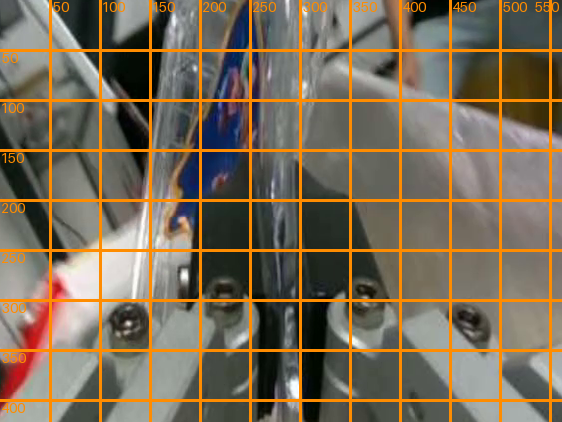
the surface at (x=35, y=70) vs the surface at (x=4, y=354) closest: the surface at (x=4, y=354)
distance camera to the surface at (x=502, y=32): 1.58 metres
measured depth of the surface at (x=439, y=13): 1.69 metres
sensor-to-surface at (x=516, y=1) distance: 1.54 metres
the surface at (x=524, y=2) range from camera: 1.52 metres
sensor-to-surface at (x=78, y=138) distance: 1.69 metres
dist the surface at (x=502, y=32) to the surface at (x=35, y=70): 1.86 metres
